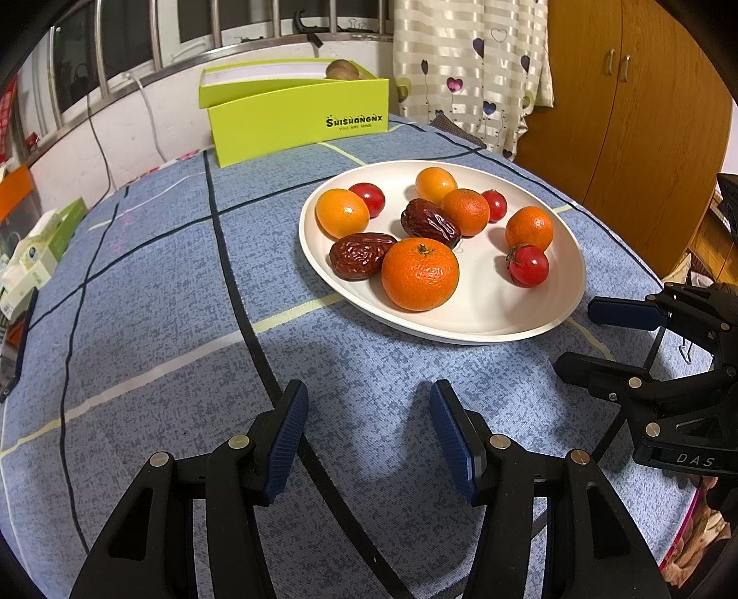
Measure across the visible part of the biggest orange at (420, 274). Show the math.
Real size ≈ 3.8 cm
Edges: (381, 274), (459, 274)
Size in the image = 459 − 381 = 78 px
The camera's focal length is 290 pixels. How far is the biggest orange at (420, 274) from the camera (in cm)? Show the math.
Distance = focal length × real size / size in the image = 290 × 3.8 / 78 = 14.1 cm
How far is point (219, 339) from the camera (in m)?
0.14
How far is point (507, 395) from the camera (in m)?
0.12
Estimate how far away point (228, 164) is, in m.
0.32
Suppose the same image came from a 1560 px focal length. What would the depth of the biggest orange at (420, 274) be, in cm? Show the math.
Distance = focal length × real size / size in the image = 1560 × 3.8 / 78 = 76.0 cm
